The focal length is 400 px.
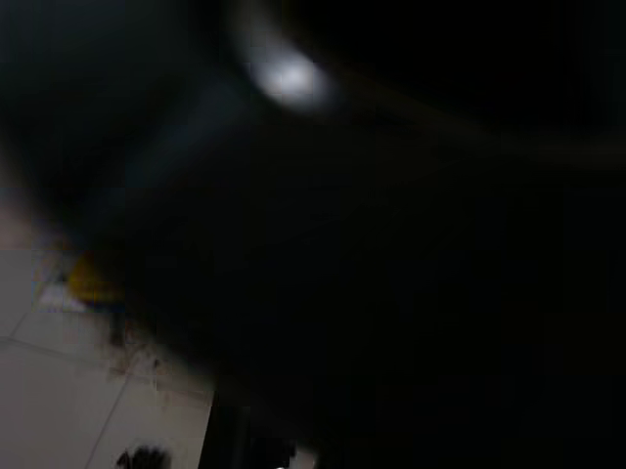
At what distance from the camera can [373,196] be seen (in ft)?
0.46

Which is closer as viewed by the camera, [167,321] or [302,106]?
[302,106]

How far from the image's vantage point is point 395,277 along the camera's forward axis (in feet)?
0.41

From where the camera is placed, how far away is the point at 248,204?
14.5cm

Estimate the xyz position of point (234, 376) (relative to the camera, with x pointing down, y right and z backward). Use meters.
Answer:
(0.054, -0.030, -0.147)

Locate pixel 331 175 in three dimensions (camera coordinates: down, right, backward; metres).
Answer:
(-0.020, 0.005, -0.138)

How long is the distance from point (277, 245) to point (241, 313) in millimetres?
30

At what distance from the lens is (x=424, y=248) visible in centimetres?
12.2

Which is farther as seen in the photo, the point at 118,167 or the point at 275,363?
the point at 118,167

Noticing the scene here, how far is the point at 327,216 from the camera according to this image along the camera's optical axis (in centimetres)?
15.0

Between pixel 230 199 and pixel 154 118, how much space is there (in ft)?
0.17

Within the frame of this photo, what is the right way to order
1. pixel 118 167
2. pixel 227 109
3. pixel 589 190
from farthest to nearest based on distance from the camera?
pixel 118 167
pixel 227 109
pixel 589 190

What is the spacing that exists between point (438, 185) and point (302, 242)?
5.1 cm

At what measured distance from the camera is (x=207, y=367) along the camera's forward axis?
0.549 ft

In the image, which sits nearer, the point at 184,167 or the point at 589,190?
the point at 589,190

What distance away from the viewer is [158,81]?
16.0cm

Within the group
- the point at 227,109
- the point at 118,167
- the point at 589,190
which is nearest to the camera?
the point at 589,190

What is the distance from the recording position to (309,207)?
5.64 inches

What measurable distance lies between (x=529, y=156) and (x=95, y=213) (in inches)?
7.68

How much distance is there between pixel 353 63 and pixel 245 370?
121 mm

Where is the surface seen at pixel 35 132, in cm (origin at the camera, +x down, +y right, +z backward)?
(-5.0, -13.9, -19.6)

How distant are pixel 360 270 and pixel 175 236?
0.235ft

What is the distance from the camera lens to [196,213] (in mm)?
145
